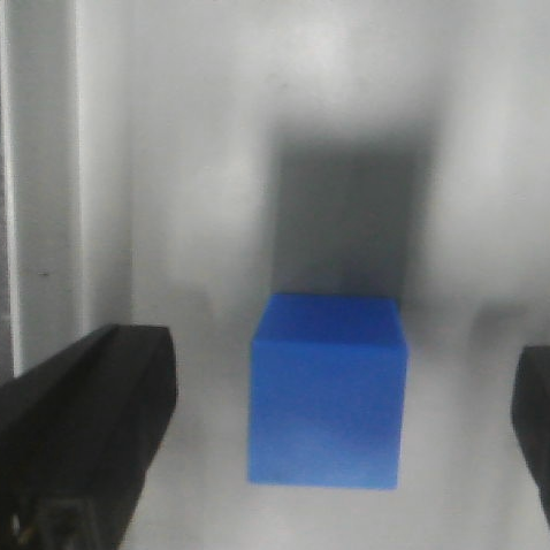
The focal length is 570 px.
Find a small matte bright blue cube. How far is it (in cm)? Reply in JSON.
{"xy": [329, 353], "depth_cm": 13.2}
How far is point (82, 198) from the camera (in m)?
0.153
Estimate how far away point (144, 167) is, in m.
0.151
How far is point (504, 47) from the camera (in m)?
0.146
